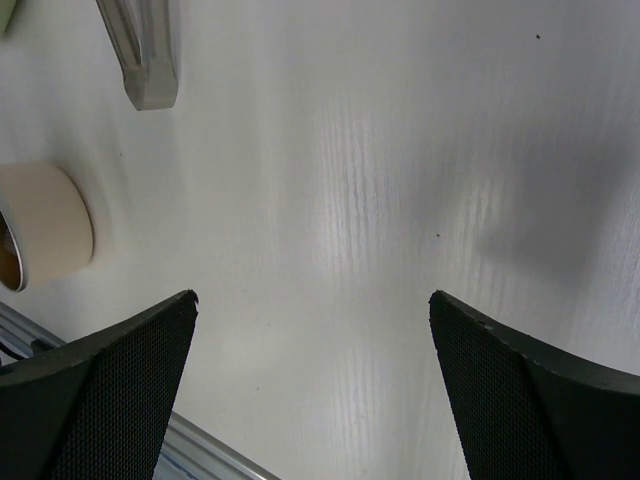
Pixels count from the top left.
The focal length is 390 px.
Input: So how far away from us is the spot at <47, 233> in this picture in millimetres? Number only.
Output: 331
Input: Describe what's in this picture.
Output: Two dark gripper fingers are spread over a mostly bare pale grey surface with a few dark specks, with a beige rounded object at the left edge, a grey bar-like object at the top left, a bit of green in the top left corner, and a metallic rail at the lower left.
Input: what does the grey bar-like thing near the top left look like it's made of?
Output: Metal, or something metallic-looking
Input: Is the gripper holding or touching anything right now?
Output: No, the gripper is open with nothing between its fingers.
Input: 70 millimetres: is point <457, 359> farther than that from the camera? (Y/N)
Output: Y
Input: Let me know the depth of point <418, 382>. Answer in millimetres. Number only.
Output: 209
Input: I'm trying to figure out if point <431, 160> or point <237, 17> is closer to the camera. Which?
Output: point <431, 160>
